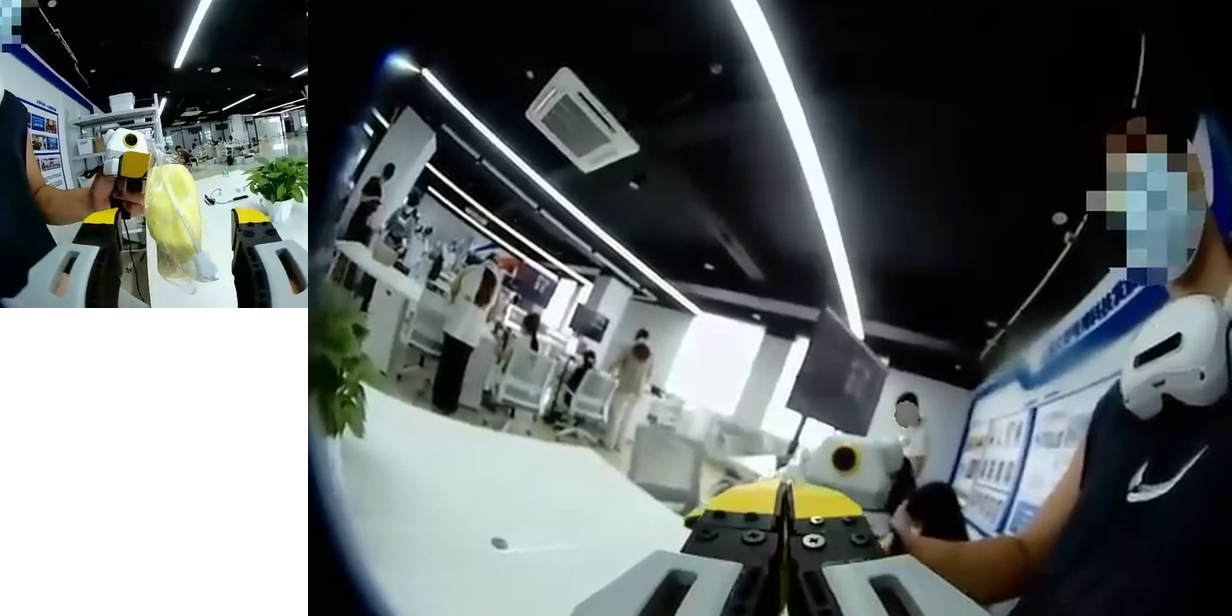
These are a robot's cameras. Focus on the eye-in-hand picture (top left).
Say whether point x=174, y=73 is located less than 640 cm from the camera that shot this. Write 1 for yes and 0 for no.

1

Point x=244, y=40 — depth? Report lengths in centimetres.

Around 170.2 cm.

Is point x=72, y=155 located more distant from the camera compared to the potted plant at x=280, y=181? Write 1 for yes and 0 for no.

1

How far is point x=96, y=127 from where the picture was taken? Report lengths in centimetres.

Around 338.9 cm.

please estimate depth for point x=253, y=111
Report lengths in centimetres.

Around 480.3 cm.

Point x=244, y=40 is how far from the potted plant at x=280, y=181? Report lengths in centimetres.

Around 254.0 cm.

